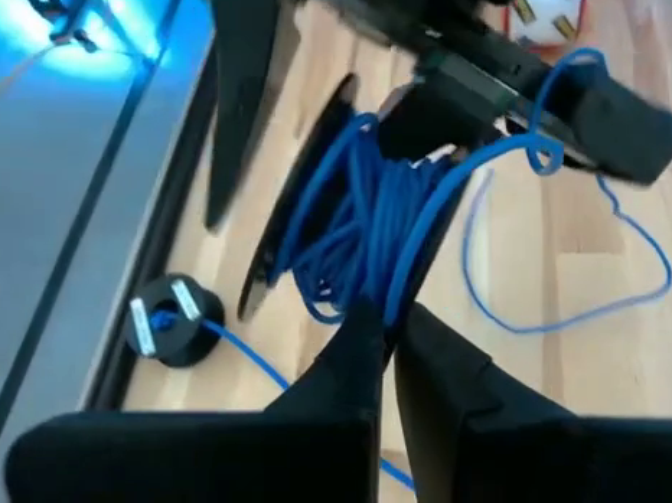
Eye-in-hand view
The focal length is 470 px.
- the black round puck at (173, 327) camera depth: 14 inches
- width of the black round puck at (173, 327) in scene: 3 inches
